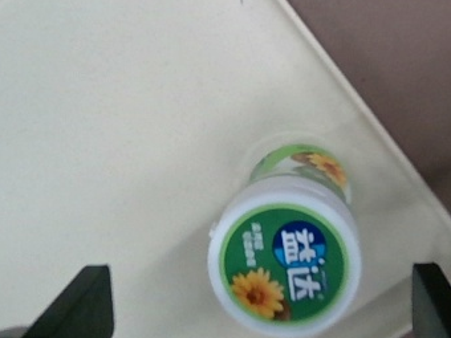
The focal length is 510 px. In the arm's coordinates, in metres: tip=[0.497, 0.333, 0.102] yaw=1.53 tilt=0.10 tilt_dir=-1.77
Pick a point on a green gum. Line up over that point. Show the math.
Green gum: at (284, 255)
Where the gripper would land: (274, 247)
Error right in the image ≈ 0.003 m
Error up in the image ≈ -0.003 m
Image right, in the arm's axes = (cos(yaw), sin(yaw)) = (cos(1.53), sin(1.53)) = (0.041, 0.999)
Image up, in the arm's axes = (-sin(yaw), cos(yaw)) = (-0.999, 0.041)
Move = error right × image right + error up × image up = 0.003 × (0.041, 0.999) + (-0.003) × (-0.999, 0.041) = (0.003, 0.003) m
Goal = tip + move = (0.497, 0.333) + (0.003, 0.003) = (0.500, 0.336) m
Length of the move = √(0.003² + 0.003²) = 0.004 m
Lined up already (within 0.02 m)? 0.004 < 0.02, so yes
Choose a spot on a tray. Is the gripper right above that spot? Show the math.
Tray: at (69, 119)
Where the gripper would land: (274, 247)
Error right in the image ≈ -0.121 m
Error up in the image ≈ 0.029 m
Image right, in the arm's axes = (cos(yaw), sin(yaw)) = (cos(1.53), sin(1.53)) = (0.041, 0.999)
Image up, in the arm's axes = (-sin(yaw), cos(yaw)) = (-0.999, 0.041)
Move = error right × image right + error up × image up = -0.121 × (0.041, 0.999) + 0.029 × (-0.999, 0.041) = (-0.034, -0.120) m
Goal = tip + move = (0.497, 0.333) + (-0.034, -0.120) = (0.463, 0.213) m
Length of the move = √((-0.034)² + (-0.120)²) = 0.125 m
Lined up (within 0.02 m)? 0.125 ≥ 0.02, so no
